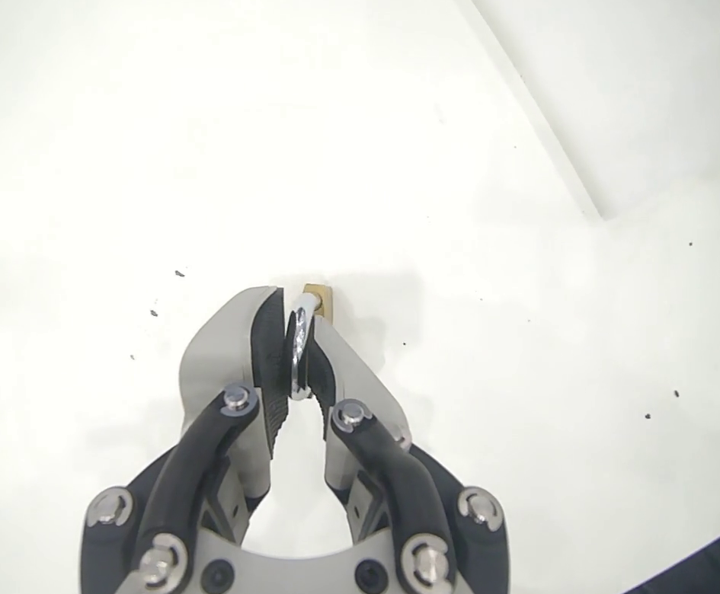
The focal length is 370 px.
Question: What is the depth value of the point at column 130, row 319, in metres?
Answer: 0.169 metres

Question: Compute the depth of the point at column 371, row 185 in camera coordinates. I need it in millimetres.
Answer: 174 millimetres

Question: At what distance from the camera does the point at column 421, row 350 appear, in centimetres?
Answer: 18.0 centimetres

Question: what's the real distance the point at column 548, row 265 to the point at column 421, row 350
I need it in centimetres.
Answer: 6.9 centimetres

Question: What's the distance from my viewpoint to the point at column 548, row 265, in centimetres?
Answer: 18.2 centimetres

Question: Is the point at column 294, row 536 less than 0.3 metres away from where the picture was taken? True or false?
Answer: true

